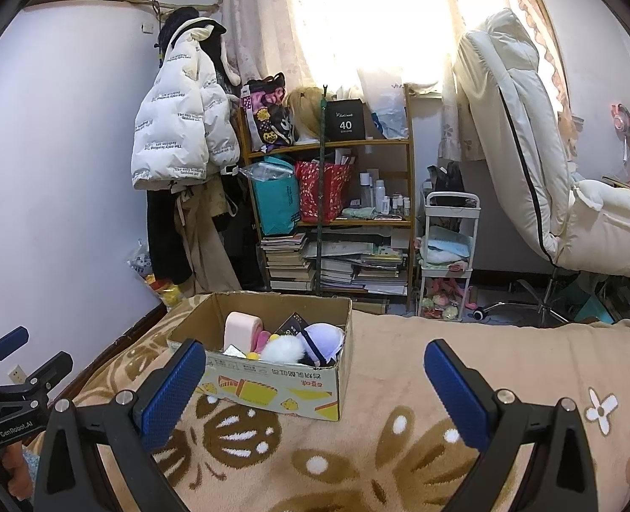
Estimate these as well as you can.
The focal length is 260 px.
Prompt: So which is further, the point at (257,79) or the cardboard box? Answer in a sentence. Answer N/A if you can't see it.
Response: Between the point at (257,79) and the cardboard box, the one lying at greater depth is the point at (257,79).

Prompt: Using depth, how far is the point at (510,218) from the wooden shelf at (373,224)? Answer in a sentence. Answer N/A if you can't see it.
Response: The real-world distance between the point at (510,218) and the wooden shelf at (373,224) is approximately 21.0 in.

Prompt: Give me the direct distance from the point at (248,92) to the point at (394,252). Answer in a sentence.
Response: The point at (248,92) and the point at (394,252) are 35.6 in apart.

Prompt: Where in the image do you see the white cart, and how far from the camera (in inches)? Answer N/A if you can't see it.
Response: (447,256), 33.1 in

